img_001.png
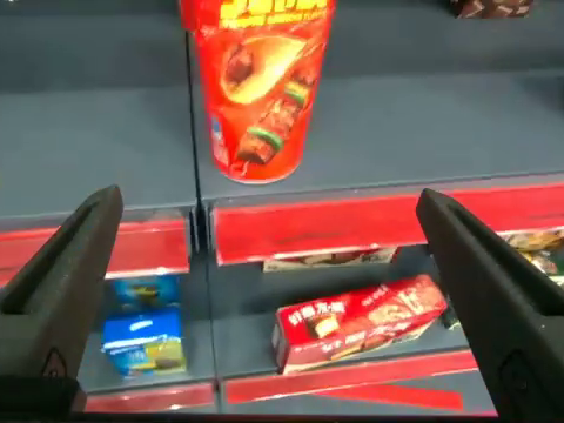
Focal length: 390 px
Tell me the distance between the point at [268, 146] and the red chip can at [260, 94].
About 3.4 cm
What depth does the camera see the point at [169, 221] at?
About 23.9 cm
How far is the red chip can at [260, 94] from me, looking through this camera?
About 20.9 cm
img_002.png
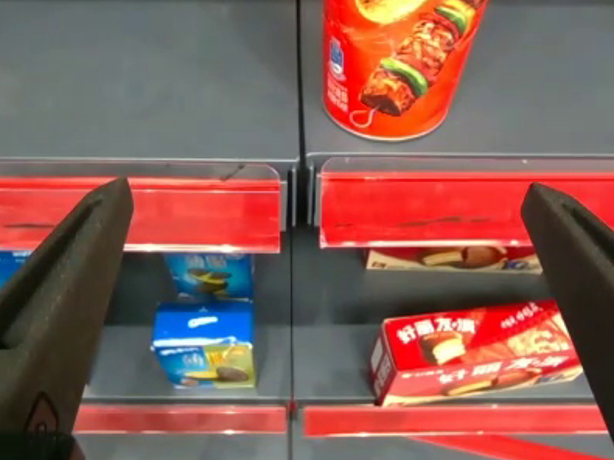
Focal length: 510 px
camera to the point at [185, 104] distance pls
About 25.8 cm
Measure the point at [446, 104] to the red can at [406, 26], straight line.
About 5.6 cm
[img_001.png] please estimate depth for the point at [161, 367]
About 50.1 cm
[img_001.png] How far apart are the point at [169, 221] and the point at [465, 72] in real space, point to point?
About 29.3 cm
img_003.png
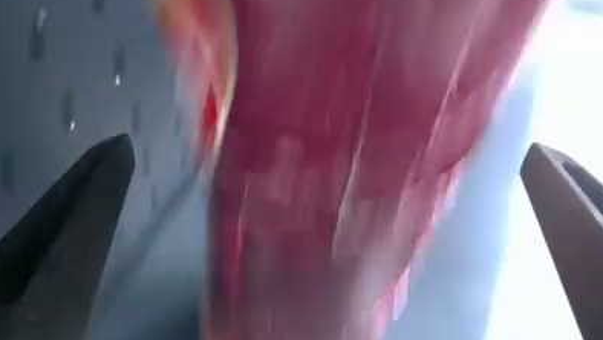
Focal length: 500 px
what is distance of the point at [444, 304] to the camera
About 21.8 cm
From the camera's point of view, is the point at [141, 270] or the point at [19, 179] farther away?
The point at [141, 270]
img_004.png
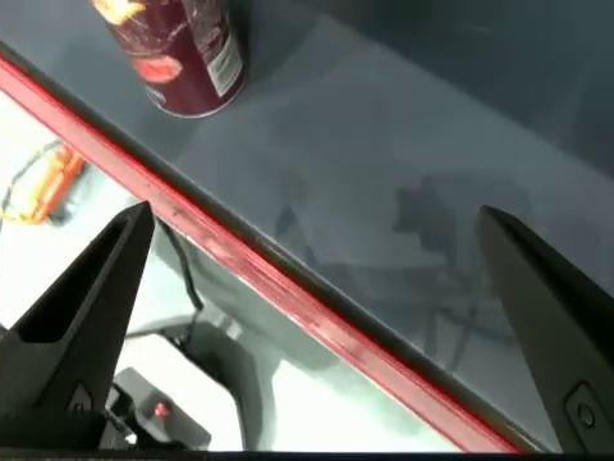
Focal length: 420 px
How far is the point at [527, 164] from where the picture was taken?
About 24.8 cm
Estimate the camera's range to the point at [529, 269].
About 9.9 cm
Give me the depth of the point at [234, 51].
About 24.8 cm
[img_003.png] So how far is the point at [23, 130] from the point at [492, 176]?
About 22.8 cm
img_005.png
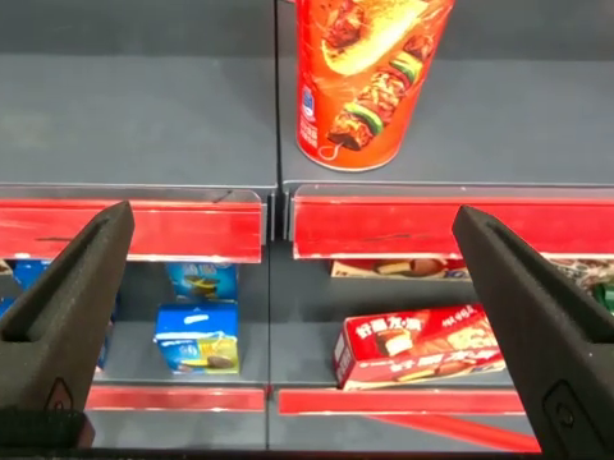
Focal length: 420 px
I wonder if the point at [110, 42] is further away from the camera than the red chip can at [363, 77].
Yes
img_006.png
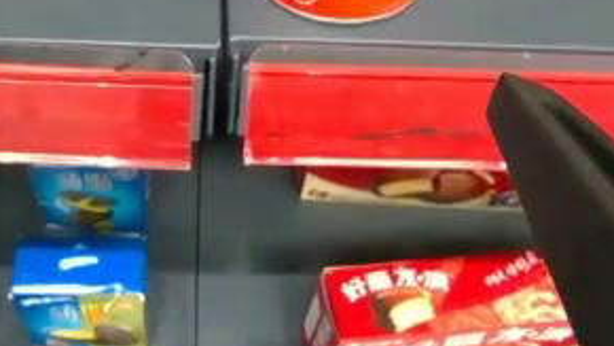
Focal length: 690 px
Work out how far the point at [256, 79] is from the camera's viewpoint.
About 24.0 cm
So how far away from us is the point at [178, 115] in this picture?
About 24.3 cm
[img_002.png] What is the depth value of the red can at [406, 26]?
About 19.8 cm
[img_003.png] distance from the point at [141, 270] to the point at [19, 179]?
About 8.2 cm
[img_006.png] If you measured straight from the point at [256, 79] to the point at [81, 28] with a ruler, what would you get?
About 6.6 cm
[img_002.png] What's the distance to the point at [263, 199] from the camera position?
About 24.1 cm
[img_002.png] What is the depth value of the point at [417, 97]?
About 22.2 cm
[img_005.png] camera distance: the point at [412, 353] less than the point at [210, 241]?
No
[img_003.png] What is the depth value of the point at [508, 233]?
About 24.8 cm
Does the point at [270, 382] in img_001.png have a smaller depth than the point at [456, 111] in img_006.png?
No
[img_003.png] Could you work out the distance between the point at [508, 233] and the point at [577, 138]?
About 9.3 cm
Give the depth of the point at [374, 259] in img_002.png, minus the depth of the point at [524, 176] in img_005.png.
37.7 cm
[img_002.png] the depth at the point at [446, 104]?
About 24.2 cm
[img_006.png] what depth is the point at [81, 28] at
About 23.6 cm
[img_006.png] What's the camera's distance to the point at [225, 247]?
About 61.9 cm
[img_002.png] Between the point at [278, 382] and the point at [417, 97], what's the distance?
About 41.8 cm
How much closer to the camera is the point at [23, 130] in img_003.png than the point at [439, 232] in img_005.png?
12.9 cm
